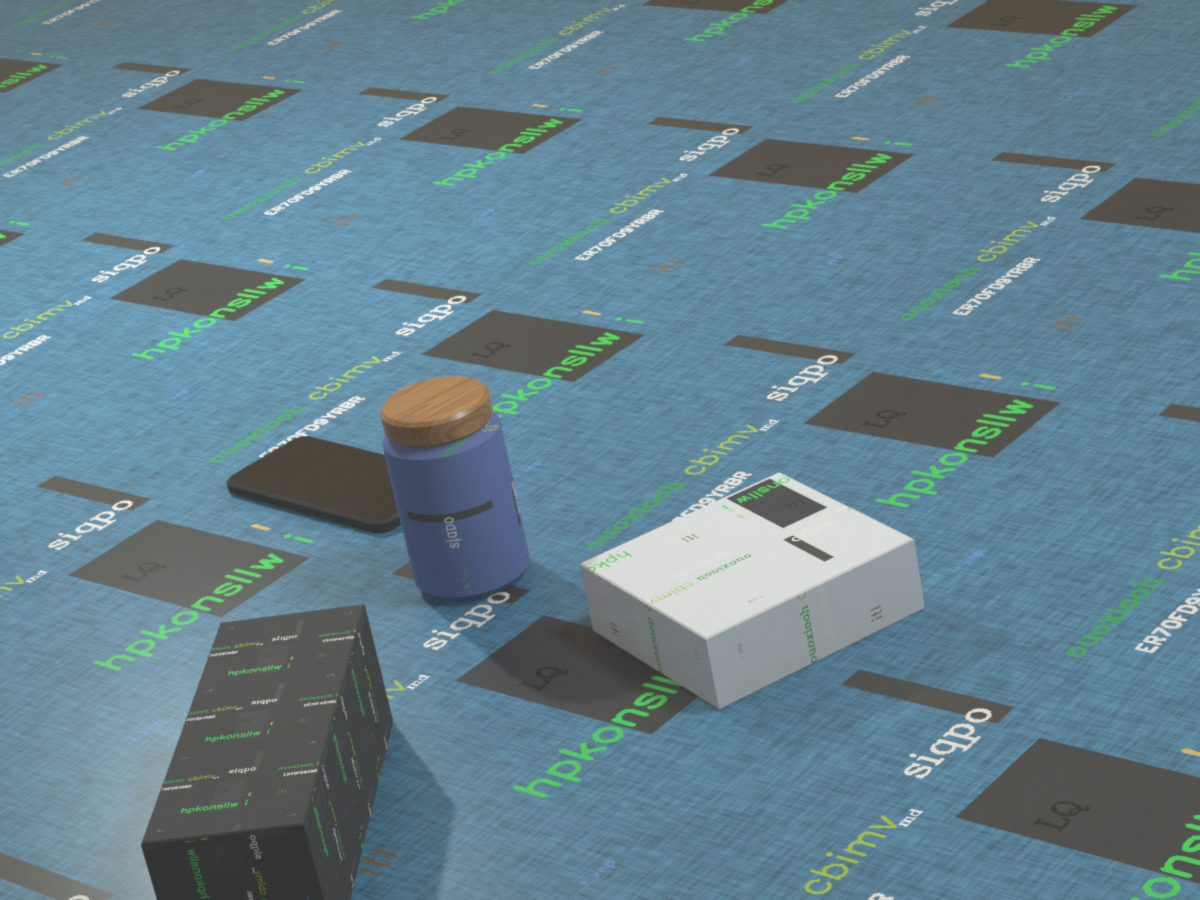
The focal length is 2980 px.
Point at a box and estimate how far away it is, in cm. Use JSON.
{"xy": [274, 763], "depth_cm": 136.4}
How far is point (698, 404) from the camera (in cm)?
179.9
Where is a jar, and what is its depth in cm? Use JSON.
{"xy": [454, 488], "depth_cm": 158.9}
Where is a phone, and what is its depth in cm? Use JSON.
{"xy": [323, 483], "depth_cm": 177.5}
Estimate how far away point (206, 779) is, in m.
1.36
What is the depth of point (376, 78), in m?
2.50
